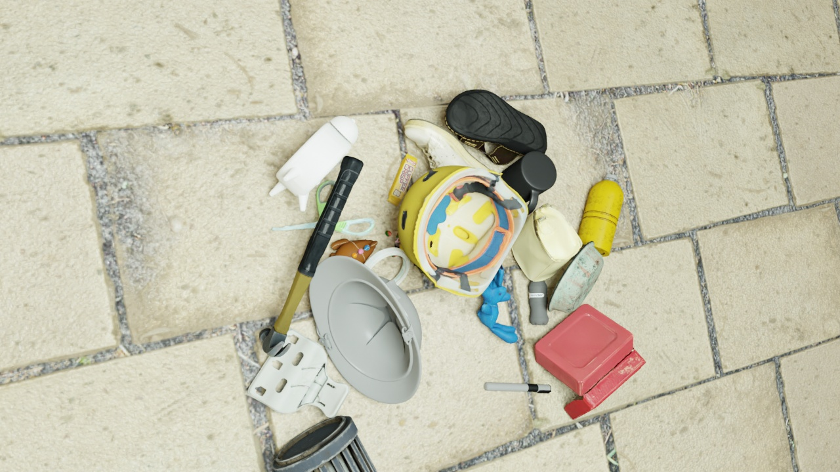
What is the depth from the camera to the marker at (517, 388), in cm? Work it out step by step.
Edges: (483, 386), (551, 389)
Physical size across the line of sight ≈ 12.9 cm
Size in the image = √((551 - 483)² + (389 - 386)²) = 68 px
Focal length ≈ 600 px
Distance = focal length · physical size / size in the image = 600 · 12.9 / 68 = 113.8 cm
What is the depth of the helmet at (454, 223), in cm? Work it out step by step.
Edges: (500, 174), (434, 286)
Physical size across the line of sight ≈ 21.4 cm
Size in the image = √((500 - 434)² + (286 - 174)²) = 130 px
Distance = focal length · physical size / size in the image = 600 · 21.4 / 130 = 98.8 cm
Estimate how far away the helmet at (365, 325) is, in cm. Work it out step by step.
Edges: (384, 249), (384, 403)
Physical size across the line of sight ≈ 25.6 cm
Size in the image = 403 - 249 = 154 px
Distance = focal length · physical size / size in the image = 600 · 25.6 / 154 = 99.7 cm
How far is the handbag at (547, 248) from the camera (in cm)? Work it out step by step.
Edges: (519, 266), (568, 222)
Physical size across the line of sight ≈ 12.4 cm
Size in the image = √((568 - 519)² + (266 - 222)²) = 66 px
Distance = focal length · physical size / size in the image = 600 · 12.4 / 66 = 112.7 cm
